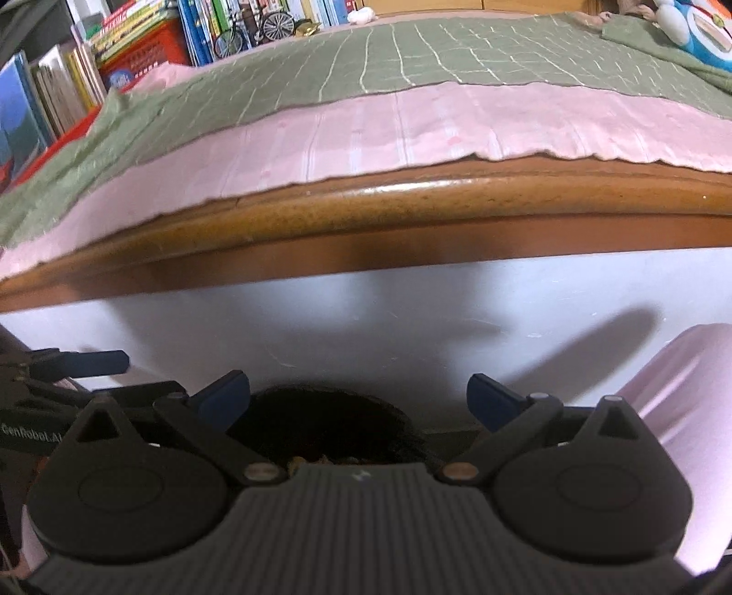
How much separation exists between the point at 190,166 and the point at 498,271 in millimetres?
205

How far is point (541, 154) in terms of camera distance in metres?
0.12

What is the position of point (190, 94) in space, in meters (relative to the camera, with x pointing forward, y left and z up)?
(0.322, 0.209, 0.239)

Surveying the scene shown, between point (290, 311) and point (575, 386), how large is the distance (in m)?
0.36

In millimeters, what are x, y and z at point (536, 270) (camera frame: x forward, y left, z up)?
(209, -118, 14)

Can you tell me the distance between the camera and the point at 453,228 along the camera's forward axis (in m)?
0.15

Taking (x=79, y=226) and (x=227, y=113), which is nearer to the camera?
(x=79, y=226)

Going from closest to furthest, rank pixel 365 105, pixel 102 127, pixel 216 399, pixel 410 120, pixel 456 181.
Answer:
pixel 216 399, pixel 456 181, pixel 410 120, pixel 365 105, pixel 102 127

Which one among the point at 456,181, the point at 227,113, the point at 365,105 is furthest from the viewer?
the point at 227,113

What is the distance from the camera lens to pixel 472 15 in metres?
0.40

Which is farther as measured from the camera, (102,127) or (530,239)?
(102,127)

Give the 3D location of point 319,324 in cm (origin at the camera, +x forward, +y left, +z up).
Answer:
(26.7, 3.5, -2.6)

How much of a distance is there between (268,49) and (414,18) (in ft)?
0.78

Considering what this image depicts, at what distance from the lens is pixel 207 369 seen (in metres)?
0.35

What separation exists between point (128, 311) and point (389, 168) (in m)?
0.28

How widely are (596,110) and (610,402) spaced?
158mm

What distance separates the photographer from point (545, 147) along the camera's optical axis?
0.12 metres

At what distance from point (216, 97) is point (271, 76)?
5.7cm

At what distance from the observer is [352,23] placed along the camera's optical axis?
1.486 feet

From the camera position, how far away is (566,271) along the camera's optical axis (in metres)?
0.21

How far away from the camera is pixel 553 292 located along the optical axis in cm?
22.6

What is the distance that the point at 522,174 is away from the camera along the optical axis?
0.398 feet

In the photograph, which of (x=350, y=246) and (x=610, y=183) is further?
(x=350, y=246)
